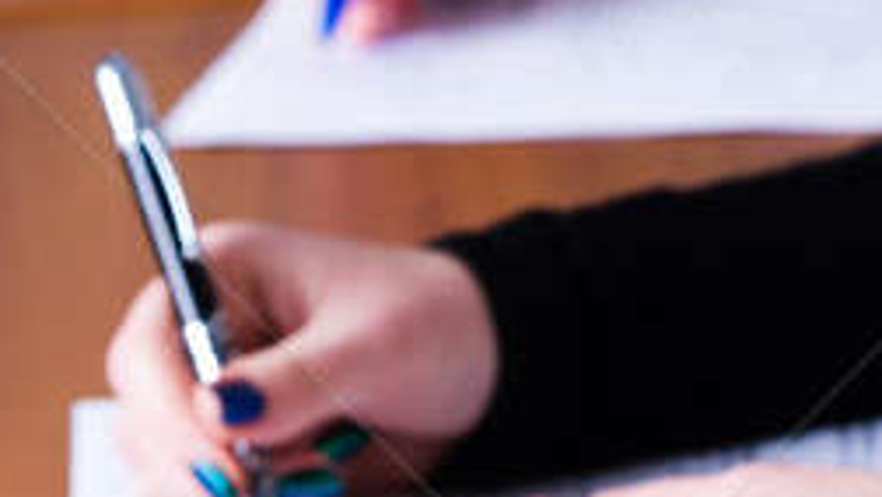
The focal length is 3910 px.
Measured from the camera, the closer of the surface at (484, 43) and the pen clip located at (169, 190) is the pen clip located at (169, 190).
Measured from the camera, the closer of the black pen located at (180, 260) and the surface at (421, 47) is the black pen located at (180, 260).
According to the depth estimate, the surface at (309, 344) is 0.945 meters from the camera.
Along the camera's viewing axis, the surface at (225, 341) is 0.949 meters out.
